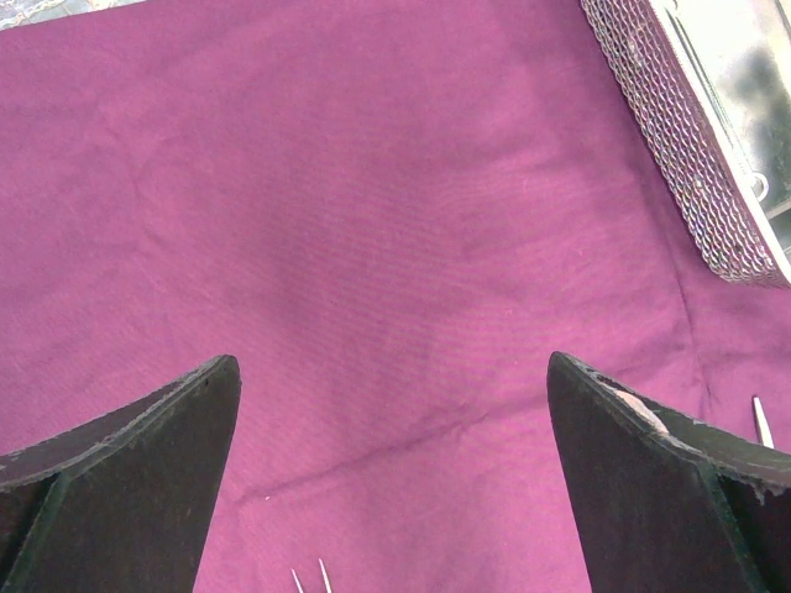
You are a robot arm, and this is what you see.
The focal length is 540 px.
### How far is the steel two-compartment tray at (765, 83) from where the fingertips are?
Roughly 363 millimetres

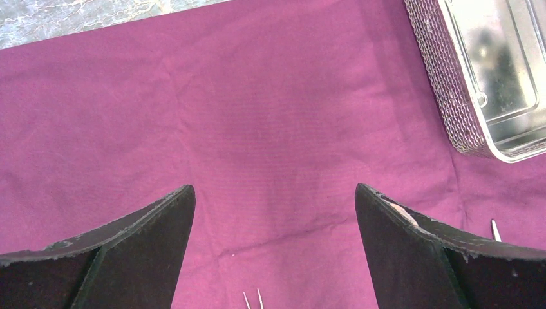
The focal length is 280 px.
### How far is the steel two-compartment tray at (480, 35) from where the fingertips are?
Roughly 369 millimetres

